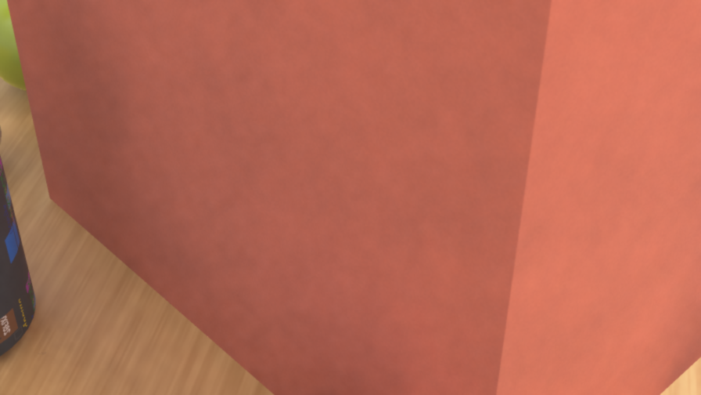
Between point (64,135) and point (437,164), what's the distance? Give it in metres. Just the number. 0.230
Please report the distance between the lens and point (695,352). Give it in metres. Just the number. 0.435
depth from camera for point (64,135)
Give it in metres. Just the number. 0.467
From point (695,352), how far is point (634,338)? Give it in metres. Just the number. 0.073
whats closer to the camera point (116,0) or point (437,164) point (437,164)
Of point (397,291) and point (162,96), which sits deeper in the scene? point (162,96)
